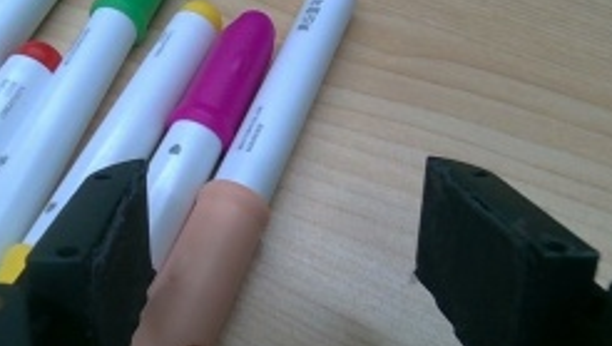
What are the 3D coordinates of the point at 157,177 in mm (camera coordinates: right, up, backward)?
(-35, -1, -125)

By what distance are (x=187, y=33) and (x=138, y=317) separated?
93 mm

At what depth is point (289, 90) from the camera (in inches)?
5.71

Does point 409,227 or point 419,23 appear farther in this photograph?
point 419,23

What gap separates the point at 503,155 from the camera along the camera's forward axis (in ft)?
0.52

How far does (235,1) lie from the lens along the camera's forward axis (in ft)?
0.59

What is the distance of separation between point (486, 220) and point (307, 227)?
6.5cm

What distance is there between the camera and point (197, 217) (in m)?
0.12

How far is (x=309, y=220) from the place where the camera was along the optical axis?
140 mm

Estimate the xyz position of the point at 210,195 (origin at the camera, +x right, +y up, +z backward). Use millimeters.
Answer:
(-23, -5, -126)

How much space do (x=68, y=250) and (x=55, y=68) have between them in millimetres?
96

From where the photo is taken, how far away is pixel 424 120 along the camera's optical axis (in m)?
0.16

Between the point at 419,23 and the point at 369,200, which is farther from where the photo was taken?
the point at 419,23

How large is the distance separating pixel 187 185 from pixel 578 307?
84 millimetres

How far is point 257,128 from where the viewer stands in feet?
0.45

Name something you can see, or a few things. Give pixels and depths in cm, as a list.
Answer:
- magenta neighbour [207, 115]: 13.6 cm
- peach-capped marker [250, 185]: 12.9 cm

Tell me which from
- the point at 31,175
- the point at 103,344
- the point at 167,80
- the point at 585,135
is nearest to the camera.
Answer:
the point at 103,344

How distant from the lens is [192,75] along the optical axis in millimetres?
149
